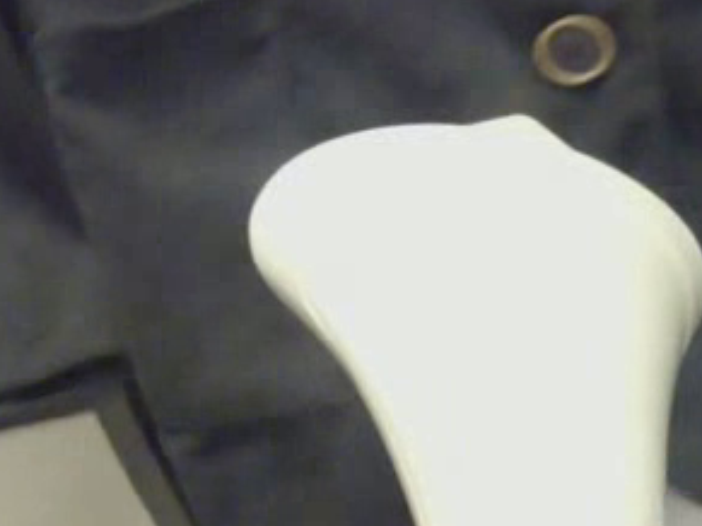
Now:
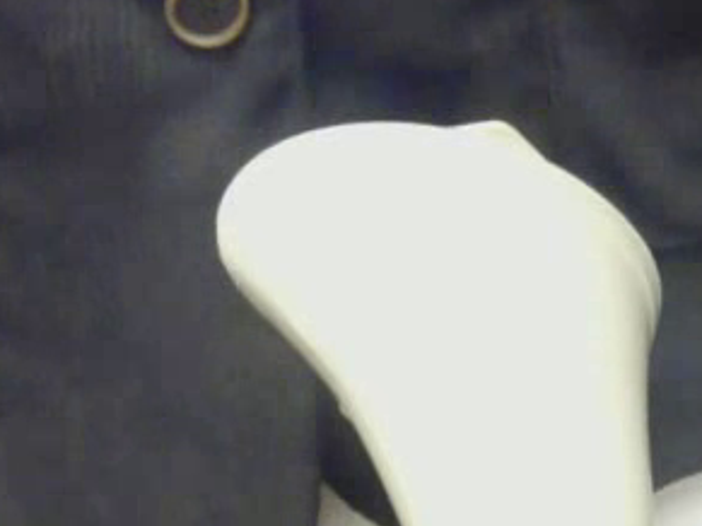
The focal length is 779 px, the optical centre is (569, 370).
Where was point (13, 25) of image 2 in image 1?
[383, 44]
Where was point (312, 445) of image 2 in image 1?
hidden
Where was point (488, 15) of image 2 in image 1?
out of view
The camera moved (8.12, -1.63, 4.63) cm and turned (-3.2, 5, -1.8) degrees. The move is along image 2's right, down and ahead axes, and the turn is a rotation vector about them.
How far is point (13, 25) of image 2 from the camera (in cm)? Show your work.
Same point in image 1: (383, 44)
Lens distortion: too large to triangulate
Depth by eye ≈ 14.6 cm
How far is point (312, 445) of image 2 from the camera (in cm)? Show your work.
Same point in image 1: hidden, so can't triangulate
Depth by eye ≈ 21.8 cm
